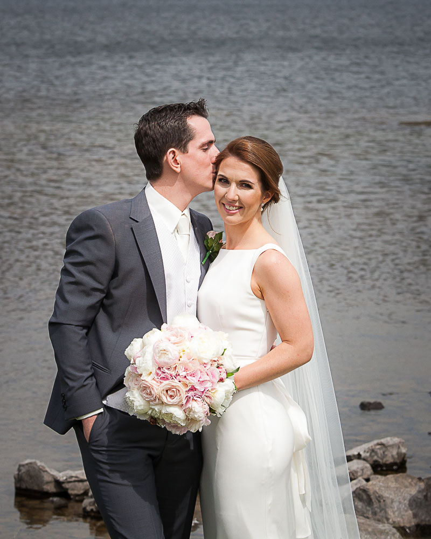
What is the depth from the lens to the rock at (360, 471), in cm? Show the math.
Edge pixels: (348, 470), (373, 470)
True size across the view ~ 18.1 cm
Apparent size = 373 - 348 = 25 px
Focal length ~ 820 px
Depth = focal length * true size / apparent size = 820 * 18.1 / 25 = 593.7 cm
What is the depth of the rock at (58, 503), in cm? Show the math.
Edge pixels: (47, 500), (68, 500)
True size across the view ~ 14.4 cm
Apparent size = 68 - 47 = 21 px
Depth = focal length * true size / apparent size = 820 * 14.4 / 21 = 562.3 cm
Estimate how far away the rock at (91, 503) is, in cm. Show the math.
Edge pixels: (89, 489), (100, 517)
True size across the view ~ 20.5 cm
Apparent size = sqrt((100 - 89)**2 + (517 - 489)**2) = 30 px
Depth = focal length * true size / apparent size = 820 * 20.5 / 30 = 560.3 cm
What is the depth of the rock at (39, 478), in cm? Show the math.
Edge pixels: (14, 488), (63, 488)
True size across the view ~ 34.5 cm
Apparent size = 63 - 14 = 49 px
Depth = focal length * true size / apparent size = 820 * 34.5 / 49 = 577.3 cm
